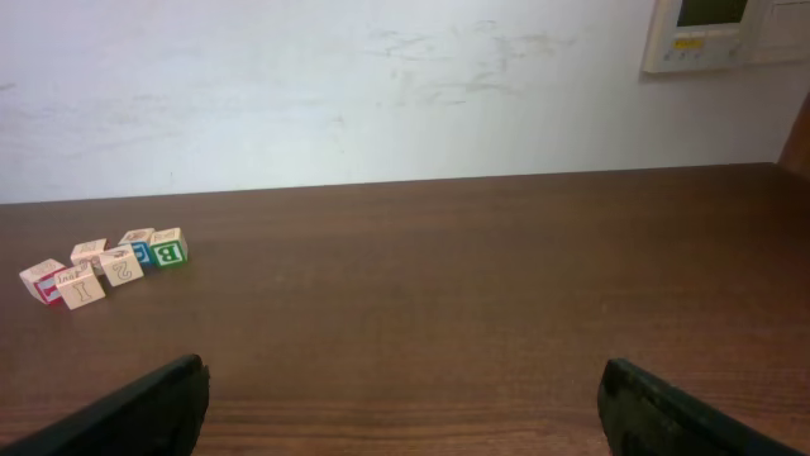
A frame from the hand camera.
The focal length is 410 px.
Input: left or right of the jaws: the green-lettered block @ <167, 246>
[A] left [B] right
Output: [A] left
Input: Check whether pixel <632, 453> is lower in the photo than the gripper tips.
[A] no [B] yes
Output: [B] yes
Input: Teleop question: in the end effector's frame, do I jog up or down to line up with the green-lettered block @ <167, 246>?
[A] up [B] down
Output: [B] down
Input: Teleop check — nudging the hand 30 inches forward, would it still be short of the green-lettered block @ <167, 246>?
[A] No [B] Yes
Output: [A] No
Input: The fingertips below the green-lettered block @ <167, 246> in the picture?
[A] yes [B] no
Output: [A] yes
